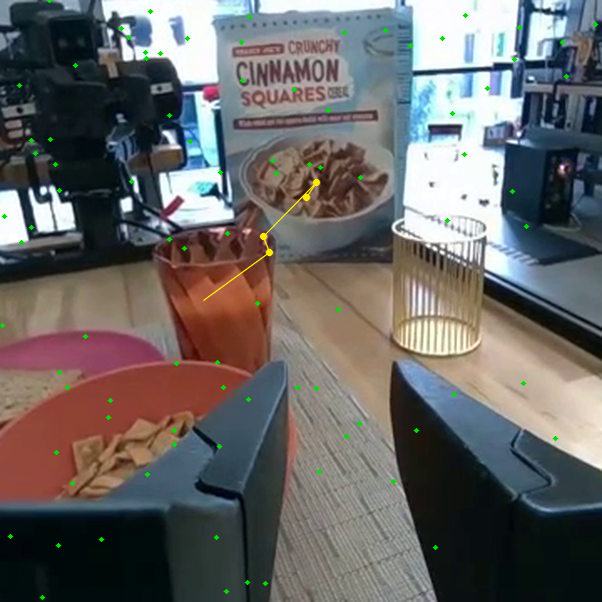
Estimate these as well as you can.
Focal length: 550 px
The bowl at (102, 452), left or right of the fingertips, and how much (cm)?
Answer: 12.1 centimetres to the left
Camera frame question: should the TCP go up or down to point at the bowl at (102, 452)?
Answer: down
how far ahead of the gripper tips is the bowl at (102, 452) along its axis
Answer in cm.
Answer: 15.6 centimetres
